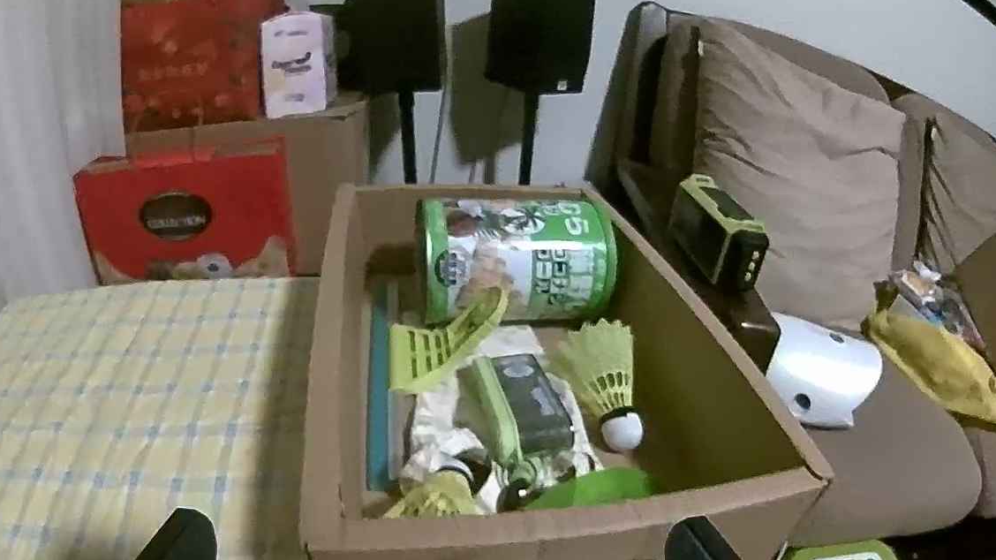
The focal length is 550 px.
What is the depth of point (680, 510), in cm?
19.3
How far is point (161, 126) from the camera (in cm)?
70.5
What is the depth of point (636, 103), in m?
0.997
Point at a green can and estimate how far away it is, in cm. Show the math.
Position in the image: (517, 257)
Edge pixels: (517, 201), (519, 323)
Apparent size = sqrt((519 - 517)^2 + (323 - 201)^2) = 122 px
True size ≈ 9.4 cm
Distance = focal length * true size / apparent size = 550 * 9.4 / 122 = 42.4 cm
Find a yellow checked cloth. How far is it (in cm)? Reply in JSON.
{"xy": [102, 389], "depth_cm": 36.7}
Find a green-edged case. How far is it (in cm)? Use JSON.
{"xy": [525, 403], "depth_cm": 31.4}
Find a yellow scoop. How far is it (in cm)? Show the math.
Position in the image: (447, 336)
Edge pixels: (388, 367), (500, 323)
Apparent size = sqrt((500 - 388)^2 + (367 - 323)^2) = 120 px
True size ≈ 8.6 cm
Distance = focal length * true size / apparent size = 550 * 8.6 / 120 = 39.4 cm
